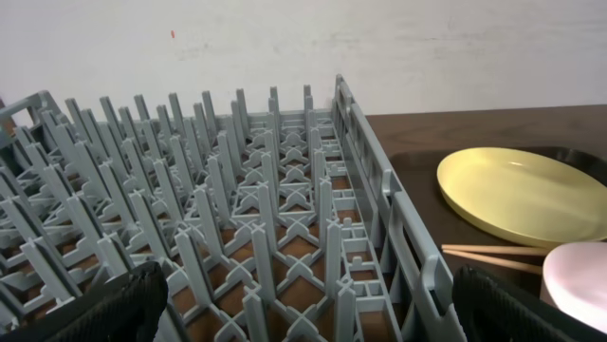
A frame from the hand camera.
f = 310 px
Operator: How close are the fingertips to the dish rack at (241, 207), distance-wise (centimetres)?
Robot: 27.4 centimetres.
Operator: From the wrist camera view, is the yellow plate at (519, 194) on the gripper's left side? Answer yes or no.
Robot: No.
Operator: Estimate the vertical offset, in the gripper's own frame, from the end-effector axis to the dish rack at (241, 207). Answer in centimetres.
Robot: 12.3 centimetres down.
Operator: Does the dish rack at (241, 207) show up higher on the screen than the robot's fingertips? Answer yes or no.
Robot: Yes.
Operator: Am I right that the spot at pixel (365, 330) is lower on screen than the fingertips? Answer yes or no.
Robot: Yes.
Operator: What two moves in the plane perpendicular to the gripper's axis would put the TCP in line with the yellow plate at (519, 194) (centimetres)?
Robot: 26.2 centimetres right, 11.8 centimetres down.
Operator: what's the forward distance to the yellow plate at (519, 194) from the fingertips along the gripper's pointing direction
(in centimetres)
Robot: 25.5 centimetres.
